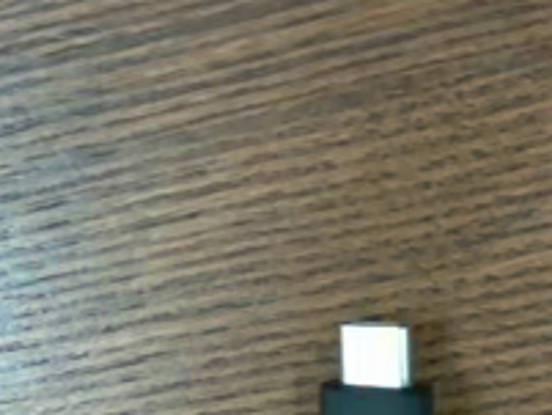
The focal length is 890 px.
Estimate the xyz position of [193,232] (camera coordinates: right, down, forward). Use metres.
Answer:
(-0.009, 0.003, 0.101)

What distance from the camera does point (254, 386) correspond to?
10.0 cm

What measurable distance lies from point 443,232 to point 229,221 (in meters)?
0.024

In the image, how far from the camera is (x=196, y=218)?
0.333ft

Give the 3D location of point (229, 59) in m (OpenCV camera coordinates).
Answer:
(-0.005, -0.017, 0.101)

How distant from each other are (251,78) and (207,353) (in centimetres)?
3.1

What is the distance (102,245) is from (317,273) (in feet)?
0.081

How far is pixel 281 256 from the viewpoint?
0.326 ft

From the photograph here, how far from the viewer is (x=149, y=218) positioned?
102 millimetres

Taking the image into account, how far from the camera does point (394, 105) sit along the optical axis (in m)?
0.097

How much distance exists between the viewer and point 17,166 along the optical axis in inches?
4.15

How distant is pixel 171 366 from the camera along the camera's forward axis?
0.102 metres

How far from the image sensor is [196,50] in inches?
4.00

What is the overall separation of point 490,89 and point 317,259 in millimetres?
27

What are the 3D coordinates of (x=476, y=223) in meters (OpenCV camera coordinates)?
(0.022, 0.002, 0.095)

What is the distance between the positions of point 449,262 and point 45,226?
0.046m

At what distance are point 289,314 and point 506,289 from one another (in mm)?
24

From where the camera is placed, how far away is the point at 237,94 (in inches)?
3.96
